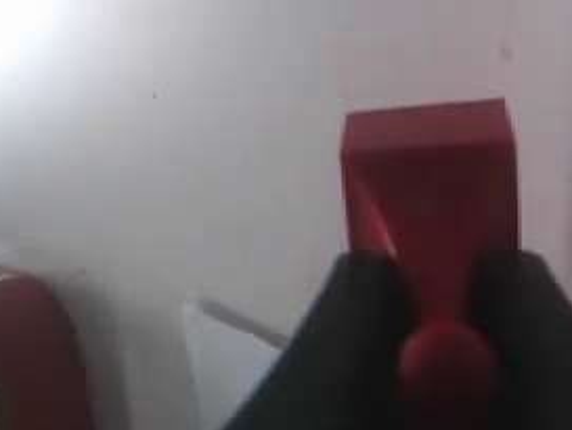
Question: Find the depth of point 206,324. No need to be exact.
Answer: 22 centimetres, roughly.

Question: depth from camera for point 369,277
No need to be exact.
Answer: The camera is 11 centimetres from point 369,277.

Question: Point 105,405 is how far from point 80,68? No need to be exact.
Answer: 8 centimetres

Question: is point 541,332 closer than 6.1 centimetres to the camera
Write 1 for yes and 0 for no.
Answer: 0

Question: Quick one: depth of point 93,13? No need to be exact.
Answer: About 22 centimetres.

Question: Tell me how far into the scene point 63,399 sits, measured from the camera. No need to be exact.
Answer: That's 25 centimetres.

